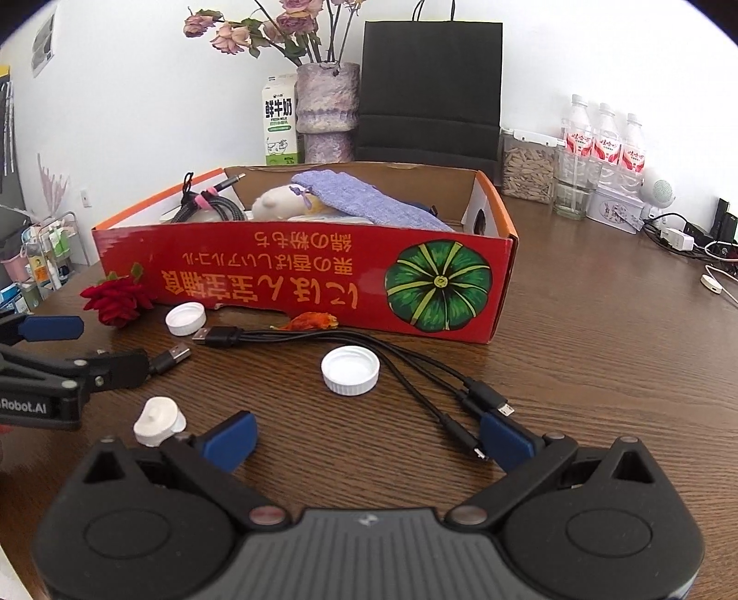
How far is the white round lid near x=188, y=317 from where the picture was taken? The depth of the white round lid near x=188, y=317 is 21.8 cm.
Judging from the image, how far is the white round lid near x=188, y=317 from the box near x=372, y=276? As the crow flies, the white round lid near x=188, y=317 to the box near x=372, y=276 is 13.3 cm.
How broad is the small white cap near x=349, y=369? The small white cap near x=349, y=369 has a width of 2.9 cm.
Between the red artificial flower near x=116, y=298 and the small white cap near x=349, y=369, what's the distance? A string stretched from the red artificial flower near x=116, y=298 to the small white cap near x=349, y=369 would measure 18.3 cm.
